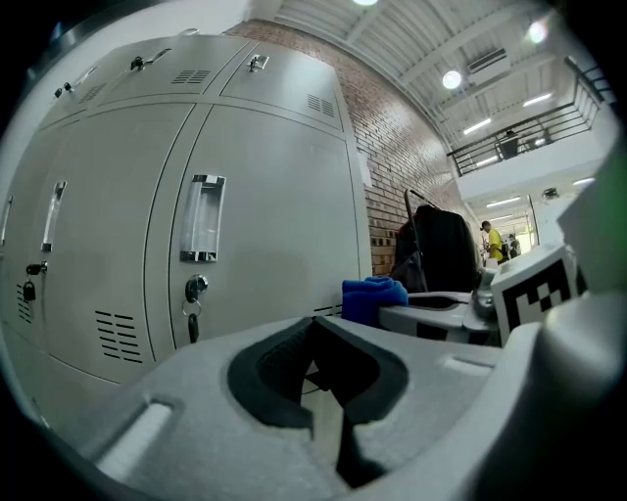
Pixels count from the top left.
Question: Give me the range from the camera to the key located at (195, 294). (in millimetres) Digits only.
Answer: 122

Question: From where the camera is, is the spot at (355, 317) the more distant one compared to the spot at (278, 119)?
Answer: no

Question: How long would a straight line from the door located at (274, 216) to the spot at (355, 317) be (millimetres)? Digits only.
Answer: 166

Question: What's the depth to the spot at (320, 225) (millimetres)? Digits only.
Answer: 215

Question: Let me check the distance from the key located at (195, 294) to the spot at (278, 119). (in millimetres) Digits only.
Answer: 291

